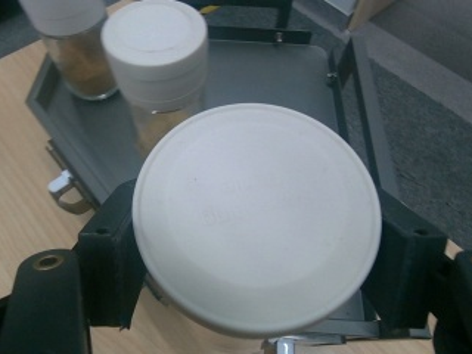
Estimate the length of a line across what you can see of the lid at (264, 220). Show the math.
Physical size ≈ 6.2 cm
Edge pixels: (133, 220), (381, 220)
Size in the image = 381 − 133 = 248 px
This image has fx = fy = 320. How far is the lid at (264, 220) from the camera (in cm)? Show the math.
Depth = focal length × physical size / size in the image = 320 × 6.2 / 248 = 8.0 cm
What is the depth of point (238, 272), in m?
0.075
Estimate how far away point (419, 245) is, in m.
0.072
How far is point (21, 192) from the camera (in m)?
0.392
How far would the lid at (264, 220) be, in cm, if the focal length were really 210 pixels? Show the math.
Depth = focal length × physical size / size in the image = 210 × 6.2 / 248 = 5.2 cm
